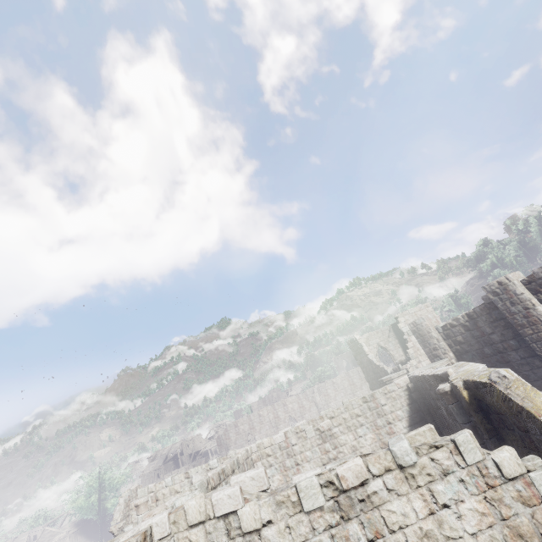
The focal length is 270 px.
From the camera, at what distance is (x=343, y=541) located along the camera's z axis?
4945 mm

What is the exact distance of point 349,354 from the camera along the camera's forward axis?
7850 cm

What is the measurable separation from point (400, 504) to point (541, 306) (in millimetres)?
11811

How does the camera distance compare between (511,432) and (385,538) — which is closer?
(385,538)

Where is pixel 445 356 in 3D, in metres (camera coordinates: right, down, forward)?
(9.92, 4.83, 15.37)

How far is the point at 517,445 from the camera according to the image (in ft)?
26.1

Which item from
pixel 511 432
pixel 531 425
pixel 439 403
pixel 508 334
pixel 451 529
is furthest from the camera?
pixel 508 334

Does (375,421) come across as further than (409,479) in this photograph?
Yes

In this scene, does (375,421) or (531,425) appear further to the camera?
(375,421)

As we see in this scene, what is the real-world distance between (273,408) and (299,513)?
49.6 meters

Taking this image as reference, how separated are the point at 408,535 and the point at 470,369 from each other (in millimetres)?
6660

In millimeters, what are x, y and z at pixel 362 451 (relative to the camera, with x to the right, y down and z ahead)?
(4449, 8835, 13242)

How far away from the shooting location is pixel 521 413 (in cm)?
738

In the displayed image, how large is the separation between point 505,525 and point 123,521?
2091cm

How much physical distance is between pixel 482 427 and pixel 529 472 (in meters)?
4.54

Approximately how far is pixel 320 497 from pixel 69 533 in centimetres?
7721

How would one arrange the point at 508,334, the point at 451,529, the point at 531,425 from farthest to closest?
1. the point at 508,334
2. the point at 531,425
3. the point at 451,529

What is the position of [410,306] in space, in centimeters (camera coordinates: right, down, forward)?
(3163, 817, 6153)

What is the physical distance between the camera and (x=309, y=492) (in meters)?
5.22

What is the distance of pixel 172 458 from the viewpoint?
63281 millimetres

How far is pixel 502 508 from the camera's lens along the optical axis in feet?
15.7

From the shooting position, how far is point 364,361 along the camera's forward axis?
2562 centimetres

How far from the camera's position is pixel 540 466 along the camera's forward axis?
5.01 m
